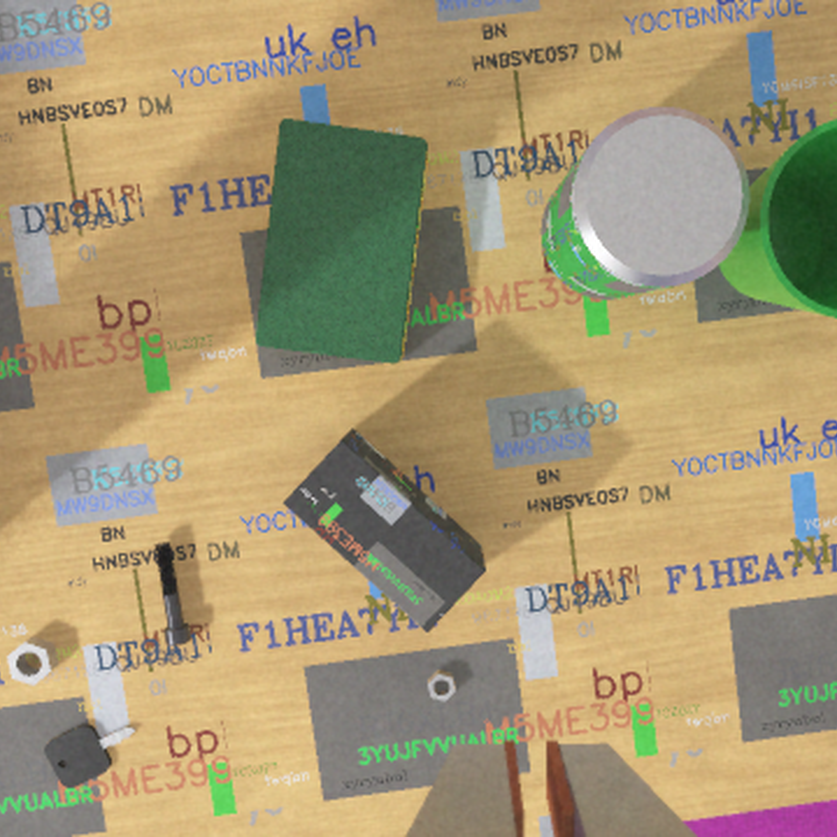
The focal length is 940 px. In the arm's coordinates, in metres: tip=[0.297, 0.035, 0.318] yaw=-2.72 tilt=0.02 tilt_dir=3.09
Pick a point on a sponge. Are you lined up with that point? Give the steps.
Sponge: pixel (342, 240)
Spot straight below the gripper: (467, 462)
Gap right in the picture: about -0.060 m
Gap up in the picture: about 0.107 m
Picture right, in the arm's axes = (cos(yaw), sin(yaw)) = (cos(-2.72), sin(-2.72)) = (-0.912, -0.409)
Picture up, in the arm's axes = (-sin(yaw), cos(yaw)) = (0.409, -0.912)
Move = gap right * picture right + gap up * picture up = -0.060 * (-0.912, -0.409) + 0.107 * (0.409, -0.912) = (0.098, -0.073) m
Target = tip + move = (0.297, 0.035) + (0.098, -0.073) = (0.395, -0.038) m
Length of the move = sqrt(0.098^2 + (-0.073)^2) = 0.122 m
Lined up (within 0.02 m)? 0.122 >= 0.02, so no
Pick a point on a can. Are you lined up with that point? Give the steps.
Can: pixel (647, 205)
Spot straight below the gripper: (467, 462)
Gap right in the picture: about 0.062 m
Gap up in the picture: about 0.110 m
Picture right, in the arm's axes = (cos(yaw), sin(yaw)) = (cos(-2.72), sin(-2.72)) = (-0.912, -0.409)
Picture up, in the arm's axes = (-sin(yaw), cos(yaw)) = (0.409, -0.912)
Move = gap right * picture right + gap up * picture up = 0.062 * (-0.912, -0.409) + 0.110 * (0.409, -0.912) = (-0.012, -0.126) m
Target = tip + move = (0.297, 0.035) + (-0.012, -0.126) = (0.285, -0.091) m
Length of the move = sqrt((-0.012)^2 + (-0.126)^2) = 0.127 m
Lined up (within 0.02 m)? 0.127 >= 0.02, so no
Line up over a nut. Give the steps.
Nut: pixel (440, 694)
Spot straight below the gripper: (467, 462)
Gap right in the picture: about -0.013 m
Gap up in the picture: about -0.118 m
Picture right, in the arm's axes = (cos(yaw), sin(yaw)) = (cos(-2.72), sin(-2.72)) = (-0.912, -0.409)
Picture up, in the arm's axes = (-sin(yaw), cos(yaw)) = (0.409, -0.912)
Move = gap right * picture right + gap up * picture up = -0.013 * (-0.912, -0.409) + (-0.118) * (0.409, -0.912) = (-0.036, 0.113) m
Target = tip + move = (0.297, 0.035) + (-0.036, 0.113) = (0.261, 0.148) m
Length of the move = sqrt((-0.036)^2 + 0.113^2) = 0.119 m
Lined up already (within 0.02 m)? 0.119 >= 0.02, so no
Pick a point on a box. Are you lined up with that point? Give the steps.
Box: pixel (389, 531)
Spot straight below the gripper: (467, 462)
Gap right in the picture: about -0.037 m
Gap up in the picture: about -0.024 m
Picture right, in the arm's axes = (cos(yaw), sin(yaw)) = (cos(-2.72), sin(-2.72)) = (-0.912, -0.409)
Picture up, in the arm's axes = (-sin(yaw), cos(yaw)) = (0.409, -0.912)
Move = gap right * picture right + gap up * picture up = -0.037 * (-0.912, -0.409) + (-0.024) * (0.409, -0.912) = (0.024, 0.037) m
Target = tip + move = (0.297, 0.035) + (0.024, 0.037) = (0.321, 0.072) m
Length of the move = sqrt(0.024^2 + 0.037^2) = 0.044 m
Lined up (within 0.02 m)? 0.044 >= 0.02, so no
